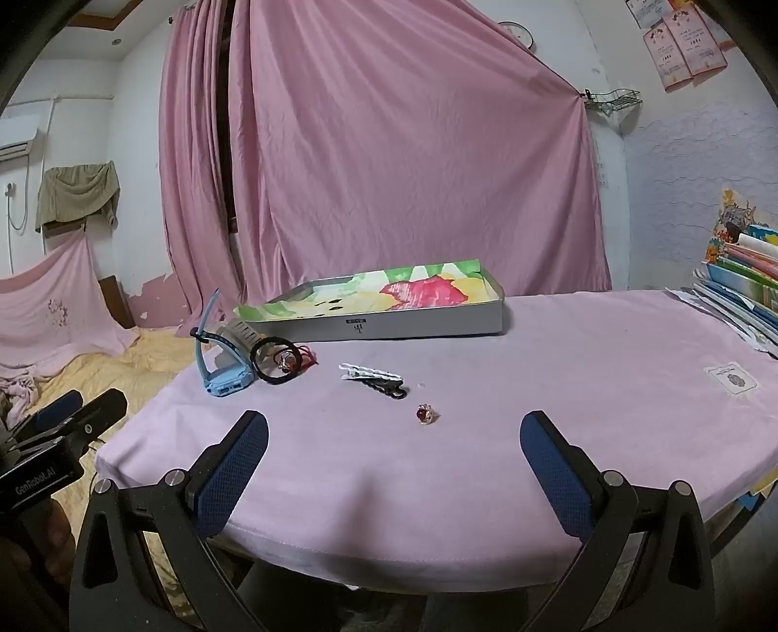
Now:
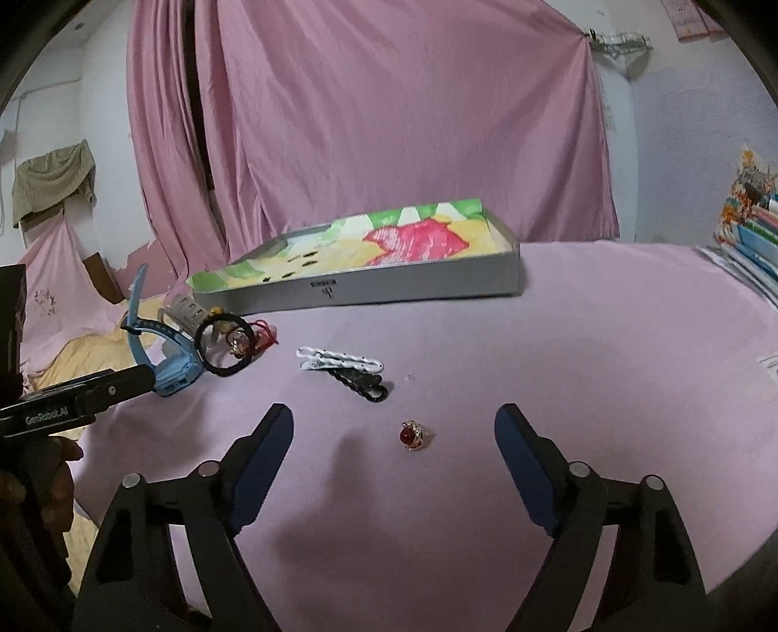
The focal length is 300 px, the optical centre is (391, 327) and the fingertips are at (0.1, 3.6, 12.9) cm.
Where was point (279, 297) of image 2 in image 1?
[317, 330]
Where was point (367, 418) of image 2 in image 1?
[392, 408]
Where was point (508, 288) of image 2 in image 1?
[495, 328]
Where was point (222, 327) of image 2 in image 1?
[268, 350]
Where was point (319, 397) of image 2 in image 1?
[356, 396]
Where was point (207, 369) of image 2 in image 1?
[260, 377]
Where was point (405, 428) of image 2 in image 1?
[420, 409]
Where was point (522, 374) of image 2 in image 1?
[506, 385]
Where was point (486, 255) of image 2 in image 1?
[475, 304]
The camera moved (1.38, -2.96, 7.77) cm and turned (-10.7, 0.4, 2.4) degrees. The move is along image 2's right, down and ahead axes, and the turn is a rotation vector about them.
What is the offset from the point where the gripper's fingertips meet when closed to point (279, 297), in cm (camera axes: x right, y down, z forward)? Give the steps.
Match in image 1: (317, 330)
Lens distortion: too large to triangulate
Estimated depth ≈ 26.4 cm
Right of the camera ≈ -10.4 cm
Down from the camera ≈ -2.8 cm
Offset = (right, down, depth) - fingertips = (-10.4, -2.8, 26.4) - (0.1, 3.6, 12.9) = (-10.5, -6.4, 13.5) cm
Is that point where the fingertips would close? no
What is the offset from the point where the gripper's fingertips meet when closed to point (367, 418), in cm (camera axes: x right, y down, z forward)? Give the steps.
Match in image 1: (392, 408)
Lens distortion: small
Corrected for the turn = (392, 408) rotated by (10.7, -0.4, -2.4) degrees = (392, 350)
Shift in y = 350 - 418 = -68 px
Pixels from centre = 350 - 327 = 23 px
Depth = (focal length · move down - pixels from centre · move ahead) / shift = (300 · (-2.96) - 23 · 7.77) / (-68) = (-888 - 178.71) / (-68) = -1066.71 / (-68) = 15.7 cm
Right of the camera = (x - centre x) · depth / focal length = (367 - 391) · 15.7 / 300 = -1.3 cm
Down from the camera = (y - centre y) · depth / focal length = (418 - 327) · 15.7 / 300 = 4.8 cm
Offset = (right, down, depth) - fingertips = (-1.3, 4.8, 15.7) - (0.1, 3.6, 12.9) = (-1.4, 1.2, 2.8) cm
Is that point where the fingertips would close? no
